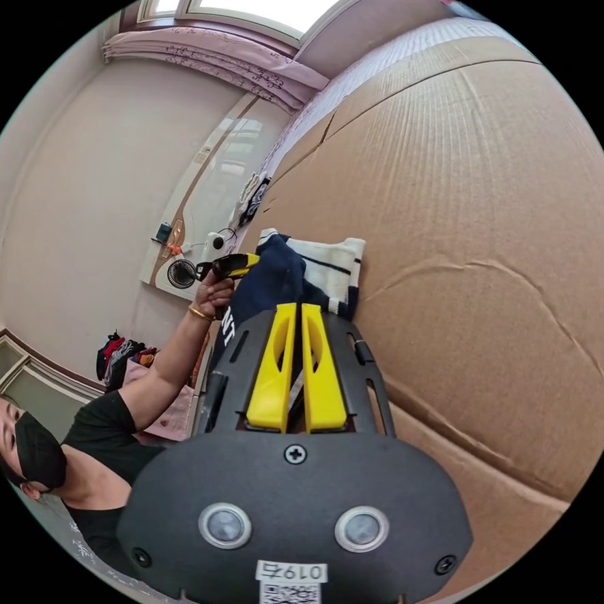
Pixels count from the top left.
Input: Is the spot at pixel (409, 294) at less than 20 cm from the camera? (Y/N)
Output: N
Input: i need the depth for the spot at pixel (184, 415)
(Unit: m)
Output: 3.593 m
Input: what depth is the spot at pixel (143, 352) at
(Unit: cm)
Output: 369.1 cm
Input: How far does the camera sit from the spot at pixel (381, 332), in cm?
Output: 39.8 cm
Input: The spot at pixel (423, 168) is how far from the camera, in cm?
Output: 40.3 cm
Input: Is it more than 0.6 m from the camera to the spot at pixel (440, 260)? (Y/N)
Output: N
